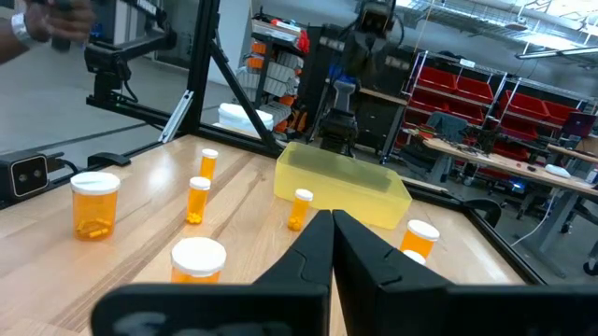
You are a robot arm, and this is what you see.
how wide would u say the white cap near x=198, y=255 is
A. 4.4 cm
B. 1.2 cm
C. 2.3 cm
A
Please estimate how far the white cap near x=198, y=255 lies from the small amber medicine bottle near x=304, y=195.
A. 13.2 cm
B. 21.4 cm
B
distance from camera to the small amber medicine bottle near x=304, y=195?
A. 44.6 cm
B. 26.4 cm
A
Distance of the white cap near x=198, y=255 from the lens?
A. 11.7 cm
B. 25.6 cm
C. 56.0 cm
D. 5.4 cm
B
